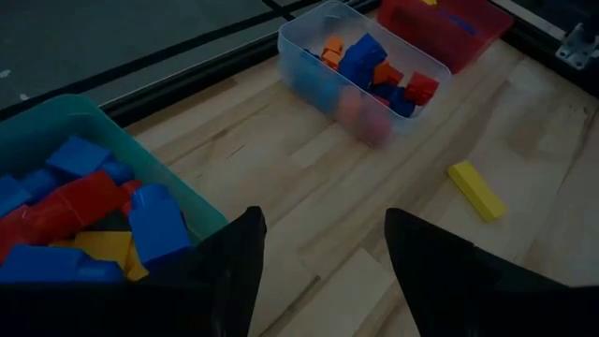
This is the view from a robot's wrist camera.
1. Teleop here, how wide is the yellow block at pixel <489, 206> so I can set the jaws?
About 2.8 cm
2. If you measured the yellow block at pixel <489, 206> with a tape, what would you get along its longest side?
About 7.1 cm
